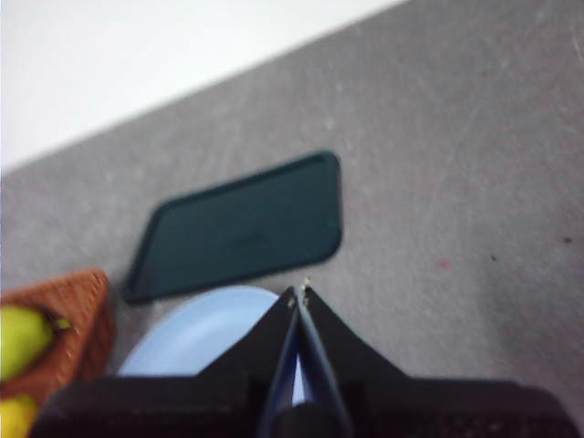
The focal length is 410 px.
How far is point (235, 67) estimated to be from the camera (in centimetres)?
77.3

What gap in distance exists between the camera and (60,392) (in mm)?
56

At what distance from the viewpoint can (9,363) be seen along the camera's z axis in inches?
16.15

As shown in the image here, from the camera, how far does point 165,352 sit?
39.1cm

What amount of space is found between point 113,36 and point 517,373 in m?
0.787

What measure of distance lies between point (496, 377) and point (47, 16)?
84.6 cm

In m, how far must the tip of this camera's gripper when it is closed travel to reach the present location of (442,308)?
0.224

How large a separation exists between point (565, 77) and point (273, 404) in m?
0.461

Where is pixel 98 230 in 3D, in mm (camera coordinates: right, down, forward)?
(-294, 19, 605)

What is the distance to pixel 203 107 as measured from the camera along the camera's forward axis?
72.7cm

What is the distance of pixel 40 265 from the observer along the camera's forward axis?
60.7 cm

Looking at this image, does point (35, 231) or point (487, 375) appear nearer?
point (487, 375)

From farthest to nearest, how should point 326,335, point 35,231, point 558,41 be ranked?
1. point 35,231
2. point 558,41
3. point 326,335

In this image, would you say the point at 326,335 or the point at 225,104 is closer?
the point at 326,335

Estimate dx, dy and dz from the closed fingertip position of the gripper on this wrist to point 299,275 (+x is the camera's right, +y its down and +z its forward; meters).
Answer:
(0.000, 0.026, 0.272)

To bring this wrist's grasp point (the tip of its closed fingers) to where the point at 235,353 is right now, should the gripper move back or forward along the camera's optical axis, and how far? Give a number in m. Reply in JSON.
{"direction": "back", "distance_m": 0.035}

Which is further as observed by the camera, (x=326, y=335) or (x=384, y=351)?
(x=384, y=351)

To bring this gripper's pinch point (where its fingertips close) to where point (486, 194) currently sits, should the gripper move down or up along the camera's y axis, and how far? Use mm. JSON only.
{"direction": "up", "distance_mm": 50}

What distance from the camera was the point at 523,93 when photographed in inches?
16.55

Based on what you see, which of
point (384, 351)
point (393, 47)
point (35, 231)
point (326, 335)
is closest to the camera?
point (326, 335)

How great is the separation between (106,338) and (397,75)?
461 millimetres

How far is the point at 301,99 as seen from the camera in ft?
1.967

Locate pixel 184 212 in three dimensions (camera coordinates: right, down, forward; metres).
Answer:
(-0.148, -0.007, 0.531)

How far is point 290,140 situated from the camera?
1.778 ft

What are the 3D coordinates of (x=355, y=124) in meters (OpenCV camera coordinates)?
(0.069, -0.115, 0.506)

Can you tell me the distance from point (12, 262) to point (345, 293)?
57.5 centimetres

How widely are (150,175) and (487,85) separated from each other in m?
0.485
